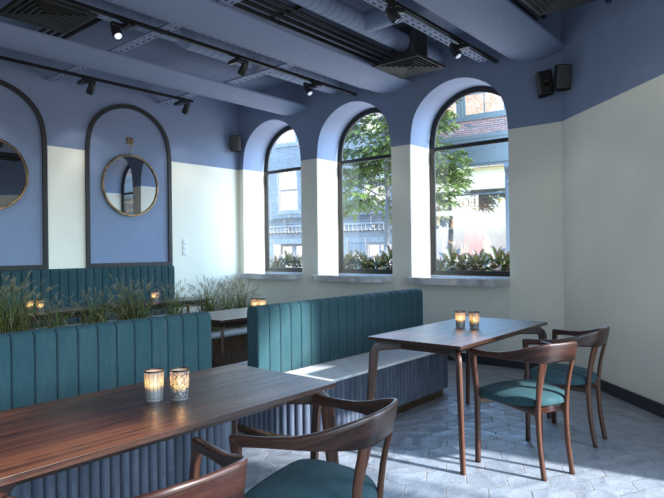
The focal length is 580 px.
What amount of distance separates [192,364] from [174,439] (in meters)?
0.64

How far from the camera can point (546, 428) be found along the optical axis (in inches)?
167

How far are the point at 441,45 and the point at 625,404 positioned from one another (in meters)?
4.52

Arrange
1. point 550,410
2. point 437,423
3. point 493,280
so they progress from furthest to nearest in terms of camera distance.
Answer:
1. point 493,280
2. point 437,423
3. point 550,410

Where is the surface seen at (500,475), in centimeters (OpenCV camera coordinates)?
(100, 134, 339)

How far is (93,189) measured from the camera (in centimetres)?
755

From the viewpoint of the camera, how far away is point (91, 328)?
3106mm

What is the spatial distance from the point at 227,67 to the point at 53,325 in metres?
4.46

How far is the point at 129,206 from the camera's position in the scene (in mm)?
7932

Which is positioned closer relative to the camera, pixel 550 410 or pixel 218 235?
pixel 550 410

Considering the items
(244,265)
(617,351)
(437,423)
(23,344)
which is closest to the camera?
(23,344)

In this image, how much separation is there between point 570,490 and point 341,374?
1.63 m

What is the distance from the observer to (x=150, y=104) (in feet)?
27.0

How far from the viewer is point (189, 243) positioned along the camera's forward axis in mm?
8698

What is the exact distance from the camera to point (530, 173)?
249 inches

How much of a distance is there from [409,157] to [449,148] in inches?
23.2

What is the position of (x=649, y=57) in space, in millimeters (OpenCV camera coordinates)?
(2557, -1544, 4633)

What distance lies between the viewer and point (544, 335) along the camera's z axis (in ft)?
14.8

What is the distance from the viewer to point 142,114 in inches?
320

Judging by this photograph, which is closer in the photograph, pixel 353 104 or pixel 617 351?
pixel 617 351

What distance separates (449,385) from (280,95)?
5.24 metres

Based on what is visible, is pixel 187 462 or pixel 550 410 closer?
pixel 187 462

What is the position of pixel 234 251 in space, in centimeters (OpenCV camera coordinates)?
(-159, 5, 937)
